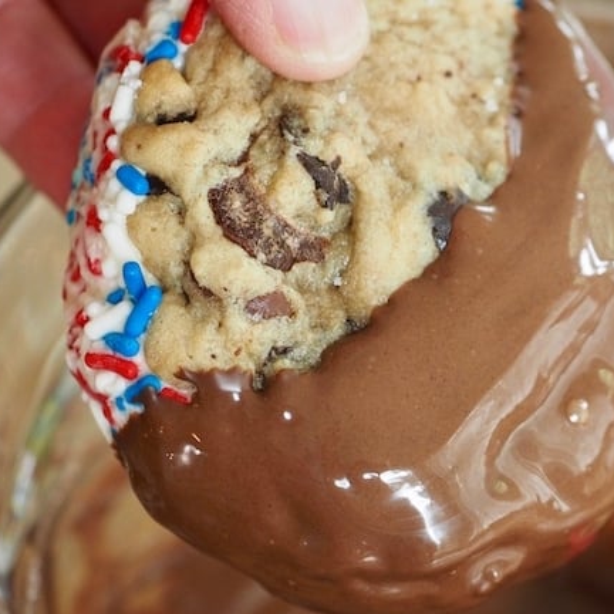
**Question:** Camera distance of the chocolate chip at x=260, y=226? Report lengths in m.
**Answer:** About 0.227m

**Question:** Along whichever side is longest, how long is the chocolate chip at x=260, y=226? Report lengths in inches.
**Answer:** About 0.6in

